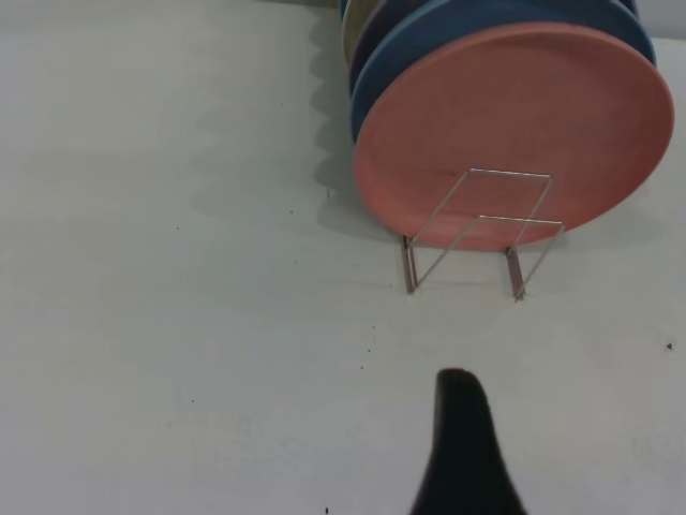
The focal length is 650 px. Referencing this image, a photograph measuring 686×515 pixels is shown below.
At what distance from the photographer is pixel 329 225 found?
1.455 feet

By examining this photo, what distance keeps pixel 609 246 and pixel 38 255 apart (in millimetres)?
382

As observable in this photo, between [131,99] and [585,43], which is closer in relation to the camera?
[585,43]

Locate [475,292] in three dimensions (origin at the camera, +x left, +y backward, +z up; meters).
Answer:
(-0.083, -0.437, -0.018)

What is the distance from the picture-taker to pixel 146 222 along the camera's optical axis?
1.382ft

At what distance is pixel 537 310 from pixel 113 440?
272 millimetres

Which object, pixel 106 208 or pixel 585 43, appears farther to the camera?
pixel 106 208

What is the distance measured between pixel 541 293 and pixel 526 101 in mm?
152

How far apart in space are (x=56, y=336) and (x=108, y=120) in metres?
0.160

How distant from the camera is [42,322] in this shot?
37.7 cm

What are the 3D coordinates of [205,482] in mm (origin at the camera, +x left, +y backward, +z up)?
(76, -348, -115)

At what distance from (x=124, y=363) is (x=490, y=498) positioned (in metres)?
0.323

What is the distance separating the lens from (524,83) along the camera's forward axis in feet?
1.084

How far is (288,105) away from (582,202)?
0.220 m

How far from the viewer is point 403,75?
1.057 feet

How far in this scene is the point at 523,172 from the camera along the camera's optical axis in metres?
0.387

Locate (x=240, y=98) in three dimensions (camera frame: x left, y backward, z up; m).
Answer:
(0.081, -0.483, 0.122)

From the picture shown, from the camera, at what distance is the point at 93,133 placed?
44.7 centimetres

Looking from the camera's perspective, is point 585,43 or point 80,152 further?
point 80,152

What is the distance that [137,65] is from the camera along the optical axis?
1.583 ft

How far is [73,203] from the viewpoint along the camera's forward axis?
0.419 meters
